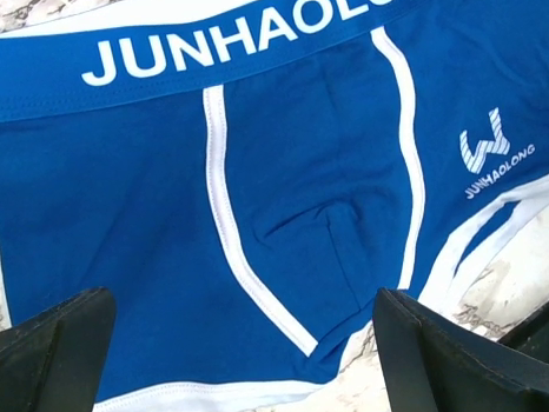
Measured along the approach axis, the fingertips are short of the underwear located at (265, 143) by 4in.
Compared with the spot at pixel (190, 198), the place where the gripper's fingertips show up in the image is lower.
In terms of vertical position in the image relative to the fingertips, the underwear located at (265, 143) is further up.
